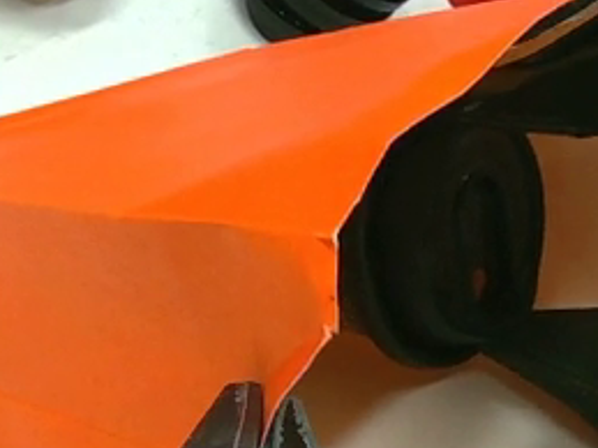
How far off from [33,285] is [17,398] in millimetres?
34

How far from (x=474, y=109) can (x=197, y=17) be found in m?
0.31

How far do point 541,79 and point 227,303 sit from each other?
117 mm

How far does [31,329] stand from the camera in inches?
7.06

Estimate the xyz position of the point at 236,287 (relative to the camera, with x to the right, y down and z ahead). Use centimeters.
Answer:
(-0.9, 0.9, 13.2)

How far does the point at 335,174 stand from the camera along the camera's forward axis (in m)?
0.13

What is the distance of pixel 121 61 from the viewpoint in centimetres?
49.1

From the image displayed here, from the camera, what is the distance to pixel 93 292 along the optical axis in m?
0.16

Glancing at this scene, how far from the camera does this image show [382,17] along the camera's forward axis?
20.50 inches

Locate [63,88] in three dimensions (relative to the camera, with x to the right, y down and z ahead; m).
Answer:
(-0.119, -0.068, 0.465)

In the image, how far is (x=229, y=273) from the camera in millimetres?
132

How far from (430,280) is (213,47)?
0.29 metres

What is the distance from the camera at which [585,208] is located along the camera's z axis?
0.931 ft

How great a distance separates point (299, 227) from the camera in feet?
0.40

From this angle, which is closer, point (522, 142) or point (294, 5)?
point (522, 142)

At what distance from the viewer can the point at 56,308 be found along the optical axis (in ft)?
0.56

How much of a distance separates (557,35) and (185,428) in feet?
0.42

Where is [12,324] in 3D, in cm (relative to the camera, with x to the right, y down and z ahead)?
(-5.9, 2.1, 18.4)

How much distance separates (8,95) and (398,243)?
0.851 ft
